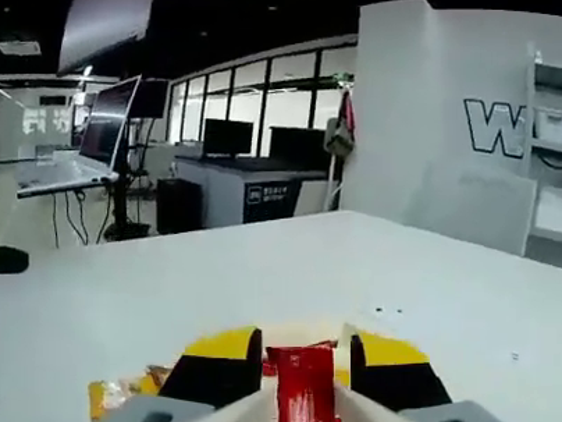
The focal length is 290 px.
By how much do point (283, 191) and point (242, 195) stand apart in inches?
14.65

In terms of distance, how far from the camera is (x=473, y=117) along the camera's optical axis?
6.487 feet

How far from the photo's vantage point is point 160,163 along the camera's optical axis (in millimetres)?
4312

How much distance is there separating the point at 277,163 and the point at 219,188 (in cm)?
72.6

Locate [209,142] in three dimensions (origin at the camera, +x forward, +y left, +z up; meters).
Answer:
(2.715, 0.695, 0.650)

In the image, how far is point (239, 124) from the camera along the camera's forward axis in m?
2.83

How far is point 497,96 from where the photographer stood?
71.00 inches

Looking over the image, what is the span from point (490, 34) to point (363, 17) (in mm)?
1243

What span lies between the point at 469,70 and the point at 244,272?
2544 mm

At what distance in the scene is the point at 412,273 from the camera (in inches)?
22.29

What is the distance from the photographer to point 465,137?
2049mm

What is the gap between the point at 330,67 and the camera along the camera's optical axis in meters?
3.28

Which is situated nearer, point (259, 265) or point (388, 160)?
point (259, 265)

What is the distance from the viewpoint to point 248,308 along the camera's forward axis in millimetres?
410

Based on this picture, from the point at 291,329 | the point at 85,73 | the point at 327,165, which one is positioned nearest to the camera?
the point at 291,329

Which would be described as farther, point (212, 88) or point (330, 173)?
point (212, 88)

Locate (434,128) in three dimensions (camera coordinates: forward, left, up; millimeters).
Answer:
(2120, -1267, 675)

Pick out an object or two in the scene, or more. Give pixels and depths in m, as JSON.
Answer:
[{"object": "yellow packet", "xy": [114, 396], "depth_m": 0.192}, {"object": "red wrapped snack bar", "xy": [305, 411], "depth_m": 0.096}]
